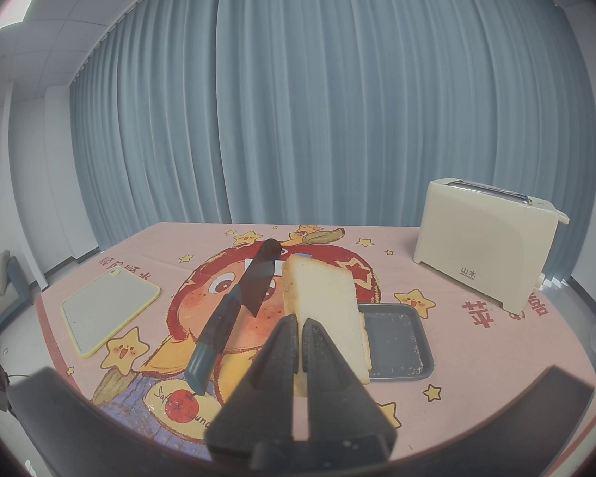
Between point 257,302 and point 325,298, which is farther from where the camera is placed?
point 257,302

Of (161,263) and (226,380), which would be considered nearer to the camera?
(226,380)

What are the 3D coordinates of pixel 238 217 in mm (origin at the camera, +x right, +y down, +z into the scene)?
(-379, -130, 1141)

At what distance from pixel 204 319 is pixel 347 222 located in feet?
2.96

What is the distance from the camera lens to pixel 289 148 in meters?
0.91

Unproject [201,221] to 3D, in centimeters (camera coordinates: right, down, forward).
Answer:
(-72.6, -11.9, 128.0)

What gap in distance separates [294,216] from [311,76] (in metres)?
0.78

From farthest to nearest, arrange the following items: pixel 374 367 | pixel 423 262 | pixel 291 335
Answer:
pixel 423 262, pixel 374 367, pixel 291 335

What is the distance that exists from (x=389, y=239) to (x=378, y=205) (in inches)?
23.37

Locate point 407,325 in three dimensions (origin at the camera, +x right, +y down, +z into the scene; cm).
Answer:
(13.8, 11.3, 20.2)

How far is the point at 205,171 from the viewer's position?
1075 mm

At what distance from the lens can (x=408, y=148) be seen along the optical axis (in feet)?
2.49

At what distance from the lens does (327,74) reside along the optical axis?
69.2 cm

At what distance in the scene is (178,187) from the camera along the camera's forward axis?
1.20 metres

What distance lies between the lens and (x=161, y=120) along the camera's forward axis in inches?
40.19

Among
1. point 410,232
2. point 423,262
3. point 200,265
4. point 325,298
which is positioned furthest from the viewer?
point 410,232

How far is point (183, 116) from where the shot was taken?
3.074 ft

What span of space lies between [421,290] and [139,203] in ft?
6.89

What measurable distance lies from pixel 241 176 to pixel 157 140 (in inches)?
32.34

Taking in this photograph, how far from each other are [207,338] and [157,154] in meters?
1.57

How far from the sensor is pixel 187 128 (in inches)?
37.76

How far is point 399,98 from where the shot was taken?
666 mm

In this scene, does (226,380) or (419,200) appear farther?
(419,200)
